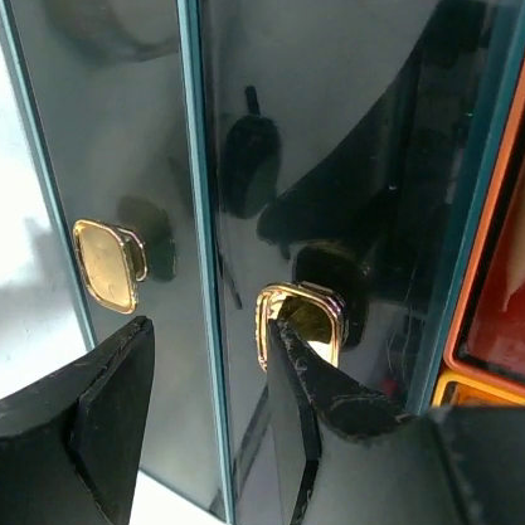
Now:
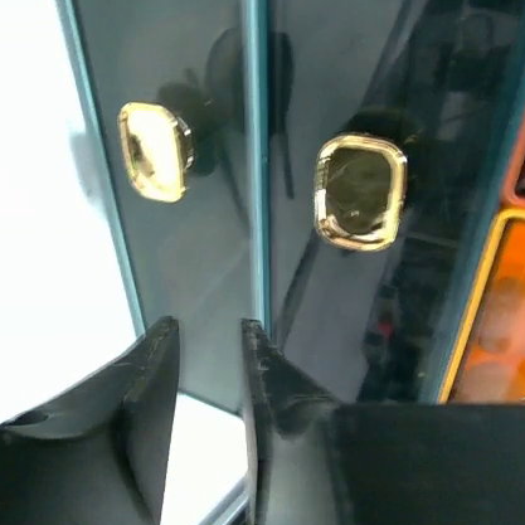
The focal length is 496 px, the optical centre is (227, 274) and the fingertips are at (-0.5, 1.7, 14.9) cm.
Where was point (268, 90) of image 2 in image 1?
[213, 216]
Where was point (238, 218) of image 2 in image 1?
[193, 325]
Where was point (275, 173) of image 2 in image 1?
[224, 295]
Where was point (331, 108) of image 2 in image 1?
[274, 244]
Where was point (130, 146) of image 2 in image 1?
[85, 256]
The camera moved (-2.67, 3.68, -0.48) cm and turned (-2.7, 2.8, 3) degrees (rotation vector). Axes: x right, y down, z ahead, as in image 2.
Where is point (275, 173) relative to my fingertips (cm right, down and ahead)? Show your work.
Same point in image 1: (224, 295)
Lens distortion: small
Corrected for the turn = (224, 295) rotated by (2.7, -2.8, -3) degrees = (200, 272)
Disparity in y = 272 - 173 = 99 px
Pixels from centre = 272 - 274 = -2 px
Depth = (focal length * move down - pixels from centre * move ahead) / disparity = (496 * 3.68 - (-2) * (-0.48)) / 99 = (1825.28 - 0.96) / 99 = 1824.32 / 99 = 18.4 cm
Right of the camera = (x - centre x) * depth / focal length = (275 - 227) * 18.4 / 496 = 1.8 cm
Down from the camera = (y - centre y) * depth / focal length = (173 - 274) * 18.4 / 496 = -3.7 cm
From the fingertips = (right, down, depth) - fingertips = (1.8, -3.7, 18.4) - (-0.5, 1.7, 14.9) = (2.3, -5.4, 3.5) cm
Between the fingers? no
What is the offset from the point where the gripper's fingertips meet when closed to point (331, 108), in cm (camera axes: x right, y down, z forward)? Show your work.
Same point in image 1: (274, 244)
Lens distortion: small
Corrected for the turn = (274, 244) rotated by (2.7, -2.8, -3) degrees = (248, 219)
Disparity in y = 219 - 108 = 111 px
Pixels from centre = 219 - 274 = -55 px
Depth = (focal length * move down - pixels from centre * move ahead) / disparity = (496 * 3.68 - (-55) * (-0.48)) / 111 = (1825.28 - 26.4) / 111 = 1798.88 / 111 = 16.2 cm
Right of the camera = (x - centre x) * depth / focal length = (331 - 227) * 16.2 / 496 = 3.4 cm
Down from the camera = (y - centre y) * depth / focal length = (108 - 274) * 16.2 / 496 = -5.4 cm
From the fingertips = (right, down, depth) - fingertips = (3.4, -5.4, 16.2) - (-0.5, 1.7, 14.9) = (3.9, -7.1, 1.3) cm
Between the fingers? no
